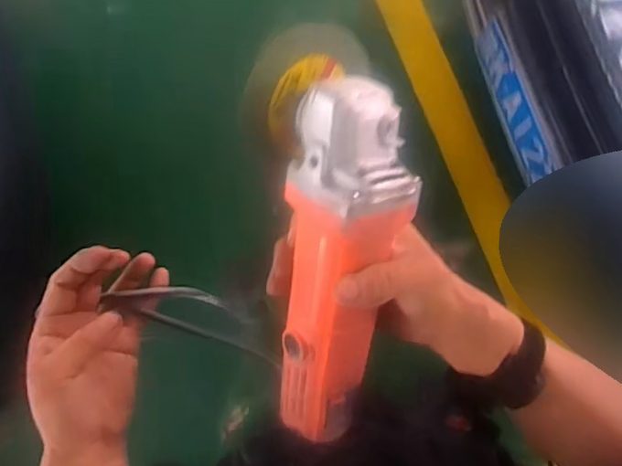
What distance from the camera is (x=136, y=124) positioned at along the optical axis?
1720 mm

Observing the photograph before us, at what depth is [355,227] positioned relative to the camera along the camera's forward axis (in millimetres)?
314

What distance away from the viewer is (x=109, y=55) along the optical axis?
168.2 cm

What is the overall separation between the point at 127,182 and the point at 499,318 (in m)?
1.523

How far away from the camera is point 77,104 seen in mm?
1661

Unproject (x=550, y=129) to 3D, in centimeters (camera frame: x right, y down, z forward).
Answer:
(46.5, -20.2, 106.0)

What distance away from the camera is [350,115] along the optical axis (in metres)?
0.310

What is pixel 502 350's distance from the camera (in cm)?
39.4

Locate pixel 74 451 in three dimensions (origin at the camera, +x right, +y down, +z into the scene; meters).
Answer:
(-0.171, 0.158, 0.393)

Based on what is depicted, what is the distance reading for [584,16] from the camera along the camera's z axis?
2.937ft

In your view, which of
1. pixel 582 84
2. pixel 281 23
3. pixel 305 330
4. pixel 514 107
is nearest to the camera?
pixel 305 330

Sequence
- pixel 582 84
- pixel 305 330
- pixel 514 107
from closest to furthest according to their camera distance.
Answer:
pixel 305 330 < pixel 582 84 < pixel 514 107

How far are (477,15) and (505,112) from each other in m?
0.259

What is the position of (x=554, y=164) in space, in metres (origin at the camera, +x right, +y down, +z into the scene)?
(0.477, -0.133, 1.068)

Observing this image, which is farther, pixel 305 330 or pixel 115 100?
pixel 115 100

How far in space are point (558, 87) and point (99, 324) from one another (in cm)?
93.0

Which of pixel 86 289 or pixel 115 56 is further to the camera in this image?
pixel 115 56

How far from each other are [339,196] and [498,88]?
1000 mm

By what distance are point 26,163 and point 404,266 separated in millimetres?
1379

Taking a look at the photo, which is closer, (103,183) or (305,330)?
(305,330)

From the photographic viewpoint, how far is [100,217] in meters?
1.666

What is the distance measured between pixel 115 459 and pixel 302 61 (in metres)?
0.327

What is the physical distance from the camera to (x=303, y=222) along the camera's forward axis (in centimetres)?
34.7
